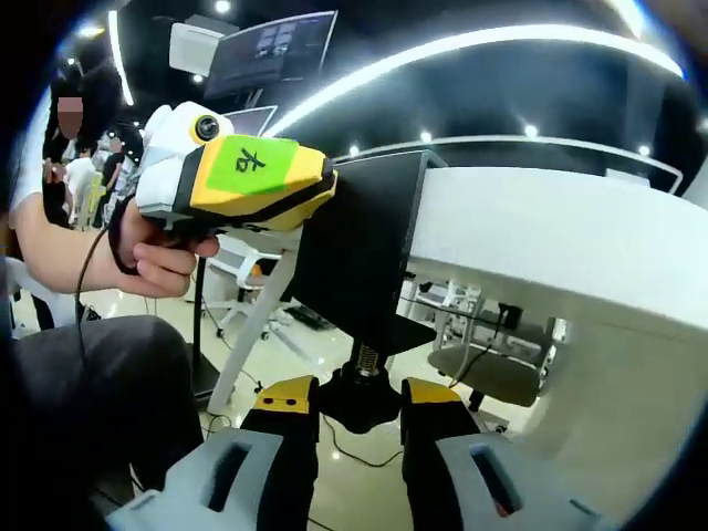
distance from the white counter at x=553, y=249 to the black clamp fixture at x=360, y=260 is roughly 4.7 centimeters
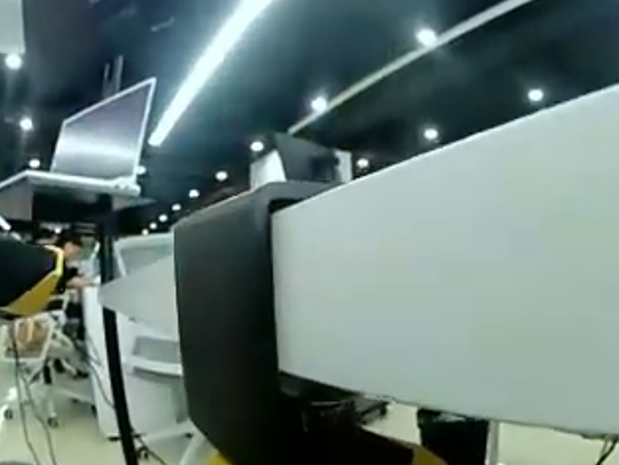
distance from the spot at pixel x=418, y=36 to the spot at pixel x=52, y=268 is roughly 373.0 centimeters
